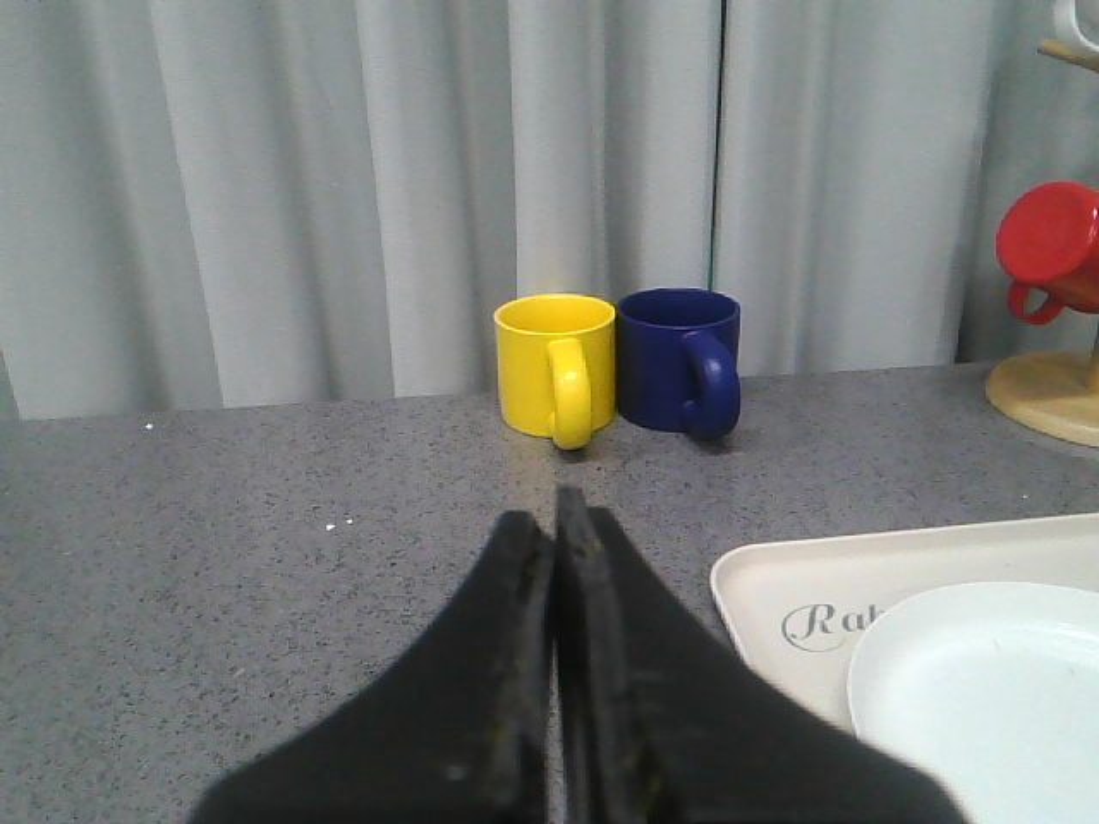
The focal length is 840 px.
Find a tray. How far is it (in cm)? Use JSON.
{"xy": [799, 601], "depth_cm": 42.5}
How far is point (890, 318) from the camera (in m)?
0.678
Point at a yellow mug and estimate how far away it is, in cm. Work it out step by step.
Position in the image: (555, 339)
Endpoints: (498, 371), (613, 371)
Size in the image = 613 - 498 = 115 px
True size ≈ 8.3 cm
Depth = focal length · true size / size in the image = 840 · 8.3 / 115 = 60.6 cm
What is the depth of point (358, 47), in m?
0.599
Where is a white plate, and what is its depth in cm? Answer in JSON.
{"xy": [974, 678], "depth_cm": 37.3}
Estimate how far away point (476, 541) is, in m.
0.487
